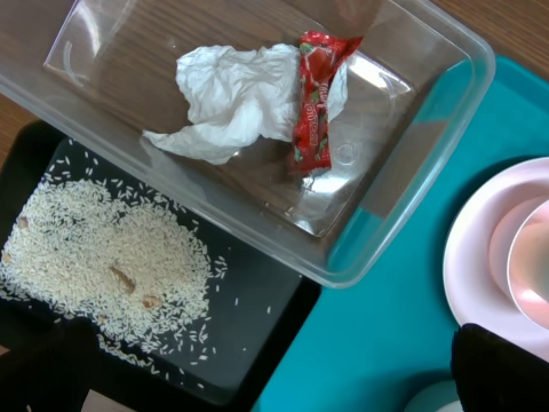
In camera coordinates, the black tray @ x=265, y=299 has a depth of 344 millimeters.
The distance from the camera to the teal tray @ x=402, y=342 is 350 millimeters.
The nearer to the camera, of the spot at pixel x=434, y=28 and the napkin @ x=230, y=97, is the spot at pixel x=434, y=28.
